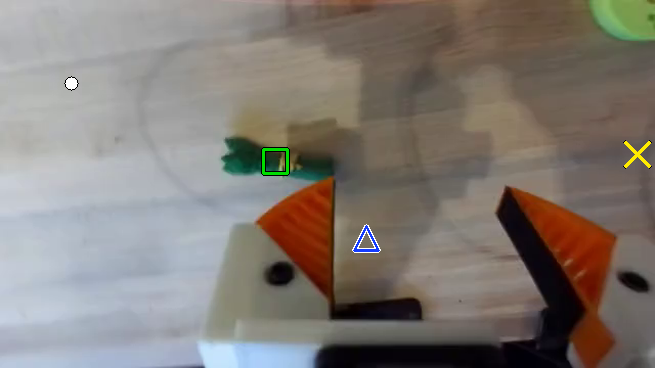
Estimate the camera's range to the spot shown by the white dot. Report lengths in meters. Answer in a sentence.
Its depth is about 0.331 m.
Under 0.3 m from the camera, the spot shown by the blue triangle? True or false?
False
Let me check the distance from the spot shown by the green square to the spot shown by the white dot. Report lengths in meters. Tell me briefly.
Somewhere around 0.195 m.
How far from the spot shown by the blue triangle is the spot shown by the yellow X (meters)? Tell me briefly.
approx 0.260 m
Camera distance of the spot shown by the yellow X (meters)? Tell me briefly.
Depth: 0.342 m.
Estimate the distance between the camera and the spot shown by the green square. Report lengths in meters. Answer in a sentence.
Its depth is about 0.331 m.
